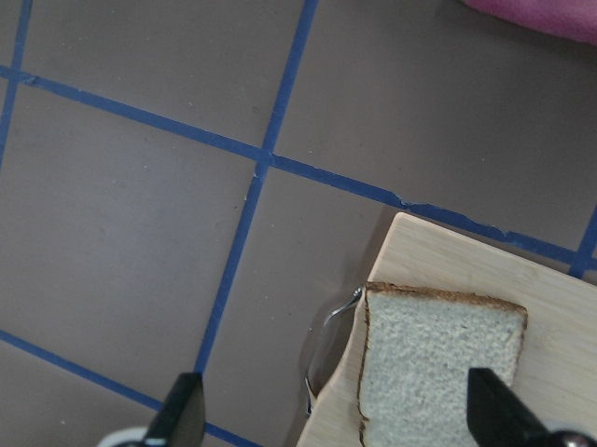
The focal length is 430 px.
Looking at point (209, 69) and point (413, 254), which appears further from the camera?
point (209, 69)

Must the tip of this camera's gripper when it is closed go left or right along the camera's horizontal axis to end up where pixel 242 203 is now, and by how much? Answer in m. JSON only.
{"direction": "left", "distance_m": 0.060}

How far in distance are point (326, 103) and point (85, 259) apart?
0.814ft

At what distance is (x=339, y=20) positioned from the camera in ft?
1.01

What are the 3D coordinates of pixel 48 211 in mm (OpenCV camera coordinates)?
(-226, -8, 381)

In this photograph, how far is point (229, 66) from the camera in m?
0.33

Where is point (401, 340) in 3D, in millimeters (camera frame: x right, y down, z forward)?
(67, 82, 295)

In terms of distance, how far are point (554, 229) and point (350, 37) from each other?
19.5cm

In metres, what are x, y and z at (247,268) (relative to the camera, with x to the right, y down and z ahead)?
(-0.045, 0.039, 0.345)

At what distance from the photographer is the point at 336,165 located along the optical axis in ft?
1.05

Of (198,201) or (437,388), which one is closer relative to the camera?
(437,388)

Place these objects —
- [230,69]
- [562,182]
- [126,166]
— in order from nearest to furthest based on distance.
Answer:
[562,182], [230,69], [126,166]

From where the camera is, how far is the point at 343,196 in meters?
0.32

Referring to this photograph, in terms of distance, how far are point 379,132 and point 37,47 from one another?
0.978 feet

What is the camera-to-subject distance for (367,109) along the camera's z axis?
0.31m

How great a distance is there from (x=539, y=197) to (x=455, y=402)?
0.15m

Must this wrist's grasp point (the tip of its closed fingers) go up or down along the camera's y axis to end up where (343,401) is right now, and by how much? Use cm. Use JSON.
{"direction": "down", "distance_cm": 7.7}

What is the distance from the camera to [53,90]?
1.201 feet

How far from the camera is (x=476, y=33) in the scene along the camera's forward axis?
0.949ft

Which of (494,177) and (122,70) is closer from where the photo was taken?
(494,177)

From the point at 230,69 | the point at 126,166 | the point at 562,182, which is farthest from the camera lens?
the point at 126,166

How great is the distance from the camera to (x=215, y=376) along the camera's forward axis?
36.3 centimetres

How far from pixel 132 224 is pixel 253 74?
0.525ft

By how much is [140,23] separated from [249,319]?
0.25 m

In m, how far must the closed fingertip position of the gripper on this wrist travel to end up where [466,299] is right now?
0.16

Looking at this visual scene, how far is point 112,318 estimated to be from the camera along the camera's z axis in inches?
14.92

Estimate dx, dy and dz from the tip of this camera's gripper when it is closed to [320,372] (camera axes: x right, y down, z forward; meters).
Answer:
(0.002, 0.060, 0.181)
